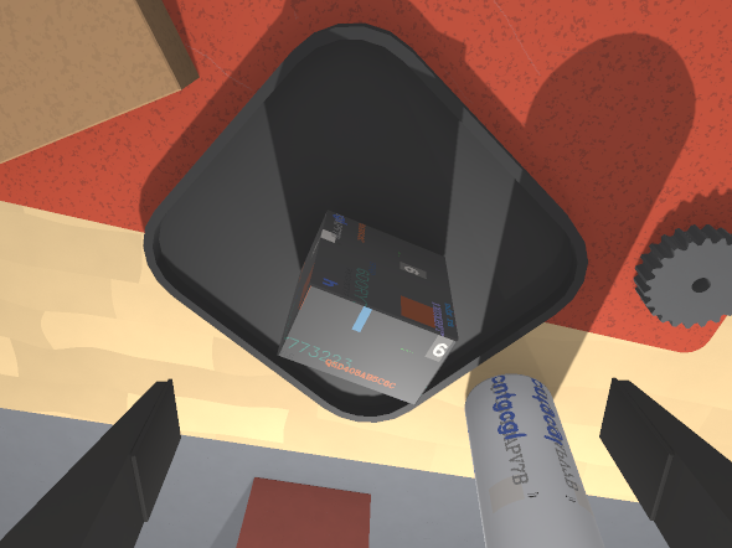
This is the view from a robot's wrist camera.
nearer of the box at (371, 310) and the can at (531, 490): the box
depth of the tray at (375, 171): 0.268 m
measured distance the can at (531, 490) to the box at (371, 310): 0.121 m
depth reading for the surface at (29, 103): 0.233 m
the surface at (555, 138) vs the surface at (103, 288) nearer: the surface at (555, 138)
